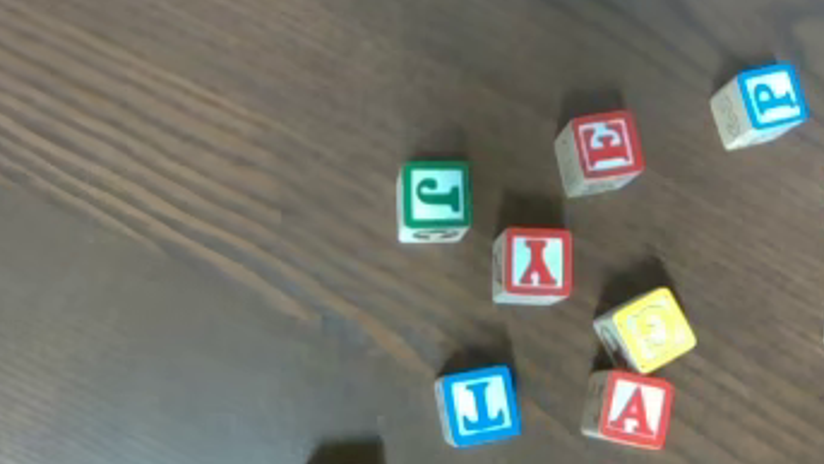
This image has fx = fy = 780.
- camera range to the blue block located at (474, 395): 34 centimeters
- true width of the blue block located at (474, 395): 3 centimeters
